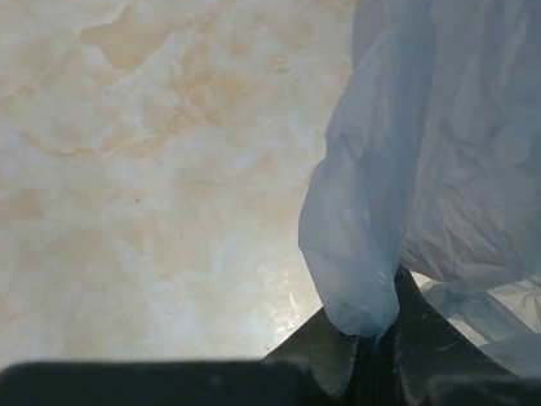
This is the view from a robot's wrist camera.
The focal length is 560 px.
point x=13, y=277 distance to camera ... 311 mm
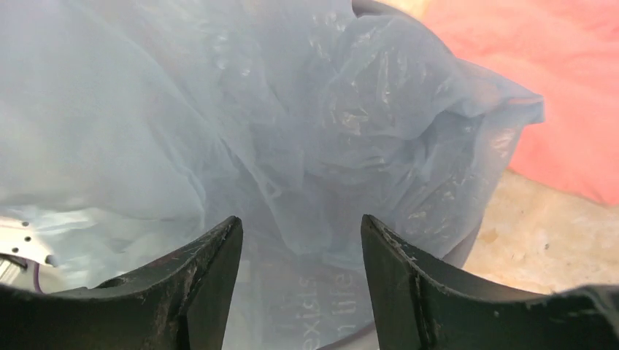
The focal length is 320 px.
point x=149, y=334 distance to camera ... 61 mm
